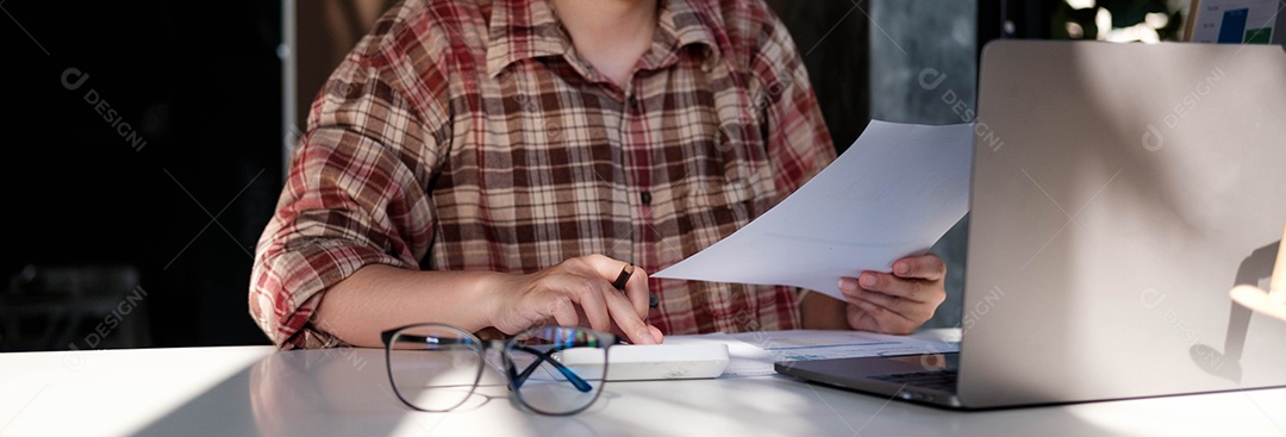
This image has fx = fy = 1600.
In the real scene, the printed document at 851,213 and the eyeglass lens at 557,368 are separated by 22.9 cm, point to point.
Depth comparison of the spot at pixel 1100,70 and the printed document at 851,213: the farther is the printed document at 851,213.
The estimated distance from the spot at pixel 1249,262 to the eyeglasses at 525,360 is 47.0 cm.
From the viewpoint of this photo, the eyeglasses is 109.3 cm away.
Between the eyeglass lens at 557,368 and the spot at pixel 338,119, the lens is nearest to the eyeglass lens at 557,368.
Between the spot at pixel 437,235 and the spot at pixel 1249,262, the one closer to the camera is the spot at pixel 1249,262.
distance from the spot at pixel 437,235 to the spot at pixel 1100,70 is roughly 85.0 cm
